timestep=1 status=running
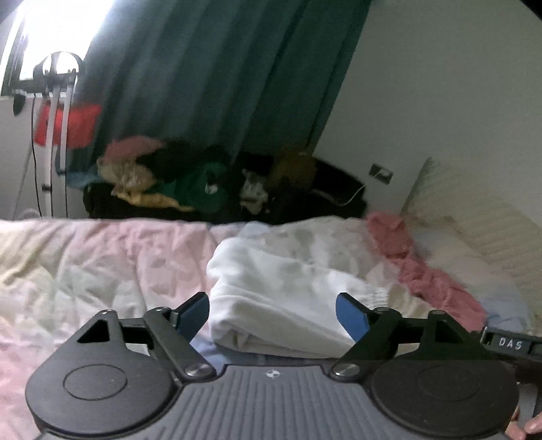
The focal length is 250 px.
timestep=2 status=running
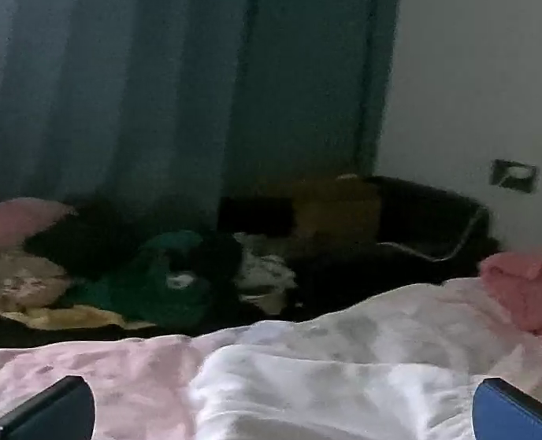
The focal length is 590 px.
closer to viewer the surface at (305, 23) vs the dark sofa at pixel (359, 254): the dark sofa at pixel (359, 254)
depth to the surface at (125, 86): 176 centimetres
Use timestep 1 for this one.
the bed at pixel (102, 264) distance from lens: 40 centimetres
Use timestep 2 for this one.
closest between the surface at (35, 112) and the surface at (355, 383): the surface at (355, 383)
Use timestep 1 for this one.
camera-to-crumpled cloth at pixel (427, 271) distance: 92 centimetres
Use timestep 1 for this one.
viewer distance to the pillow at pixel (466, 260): 95 centimetres
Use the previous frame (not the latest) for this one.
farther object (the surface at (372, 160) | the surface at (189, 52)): the surface at (372, 160)
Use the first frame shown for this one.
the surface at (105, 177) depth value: 101 centimetres
